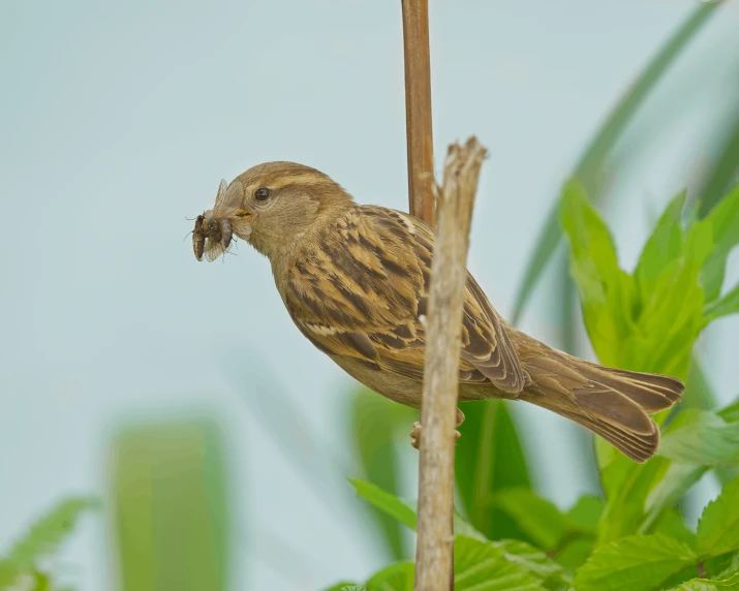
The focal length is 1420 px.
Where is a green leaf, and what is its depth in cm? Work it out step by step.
Pixel: (597, 275)
Edge pixels: (573, 180), (618, 366)
Span in pixels = √((618 - 573)² + (366 - 180)²) = 191 px
Physical span ≈ 5.9 cm
Distance from the camera = focal length · physical span / span in pixels = 1420 · 5.9 / 191 = 43.9 cm
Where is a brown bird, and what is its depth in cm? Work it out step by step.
Pixel: (388, 307)
Edge pixels: (218, 199), (656, 443)
Span in pixels = √((656 - 218)² + (443 - 199)²) = 501 px
Physical span ≈ 14.4 cm
Distance from the camera = focal length · physical span / span in pixels = 1420 · 14.4 / 501 = 40.8 cm
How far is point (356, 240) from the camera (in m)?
0.42
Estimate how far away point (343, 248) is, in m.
0.42
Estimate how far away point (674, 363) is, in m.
0.42
